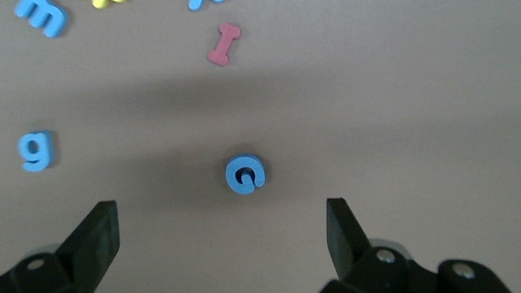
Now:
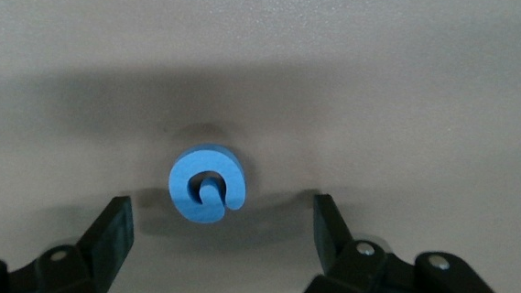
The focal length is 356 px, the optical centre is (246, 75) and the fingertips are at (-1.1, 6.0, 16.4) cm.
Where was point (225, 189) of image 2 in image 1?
[254, 176]
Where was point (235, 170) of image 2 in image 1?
[259, 167]
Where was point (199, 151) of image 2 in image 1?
[241, 157]
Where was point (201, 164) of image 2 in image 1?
[242, 164]
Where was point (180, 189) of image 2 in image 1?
[231, 176]
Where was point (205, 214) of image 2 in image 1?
[244, 189]
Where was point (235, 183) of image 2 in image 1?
[259, 173]
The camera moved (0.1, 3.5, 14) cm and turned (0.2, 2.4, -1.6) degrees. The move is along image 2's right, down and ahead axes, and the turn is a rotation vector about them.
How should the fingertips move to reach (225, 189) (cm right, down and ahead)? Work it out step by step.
Match in image 1: (254, 176)
Lens distortion: small
With the camera's turn undone = (254, 176) rotated by (-0.2, -2.4, 1.6) degrees = (236, 177)
Shift in y = 177 - 189 = -12 px
Pixels from centre = 177 - 75 = 102 px
Depth = (focal length * move down - pixels from centre * move ahead) / shift = (356 * 3.5 - 102 * 14) / (-12) = (1246 - 1428) / (-12) = -182 / (-12) = 15.2 cm
Right of the camera = (x - centre x) * depth / focal length = (225 - 246) * 15.2 / 356 = -0.9 cm
Down from the camera = (y - centre y) * depth / focal length = (189 - 75) * 15.2 / 356 = 4.9 cm
From the fingertips = (right, down, depth) - fingertips = (-0.9, 4.9, 15.2) - (-1.1, 6.0, 16.4) = (0.2, -1.1, -1.2) cm
Between the fingers? maybe
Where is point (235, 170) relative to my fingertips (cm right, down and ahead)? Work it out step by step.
Match in image 1: (259, 167)
Lens distortion: small
With the camera's turn undone = (259, 167) rotated by (-0.2, -2.4, 1.6) degrees = (241, 168)
Shift in x = 241 - 235 = 6 px, too small to triangulate
Depth ~ 14.5 cm
Right of the camera = (x - centre x) * depth / focal length = (235 - 246) * 14.5 / 356 = -0.4 cm
Down from the camera = (y - centre y) * depth / focal length = (170 - 75) * 14.5 / 356 = 3.9 cm
From the fingertips = (right, down, depth) - fingertips = (-0.4, 3.9, 14.5) - (-1.1, 6.0, 16.4) = (0.7, -2.1, -1.9) cm
Between the fingers? no
